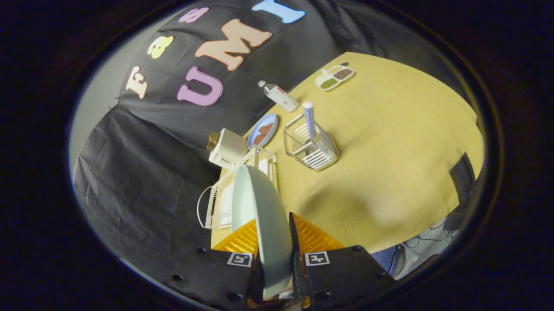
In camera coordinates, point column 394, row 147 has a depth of 20.0 cm.
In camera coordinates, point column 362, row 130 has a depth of 27.1 cm.
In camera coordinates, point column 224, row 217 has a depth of 55.0 cm.
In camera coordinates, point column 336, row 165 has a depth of 28.8 cm.
